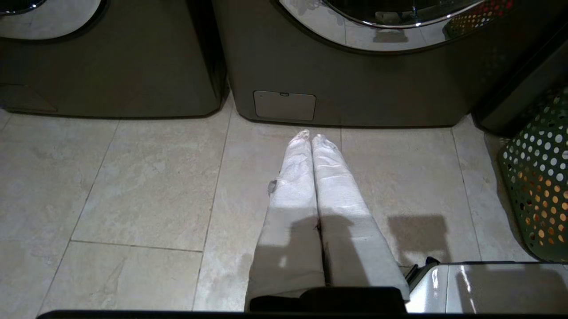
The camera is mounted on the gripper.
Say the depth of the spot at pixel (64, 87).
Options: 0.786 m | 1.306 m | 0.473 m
0.786 m
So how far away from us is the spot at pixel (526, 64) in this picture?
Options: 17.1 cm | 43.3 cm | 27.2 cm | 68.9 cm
68.9 cm
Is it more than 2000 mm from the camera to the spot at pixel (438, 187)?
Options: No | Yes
No
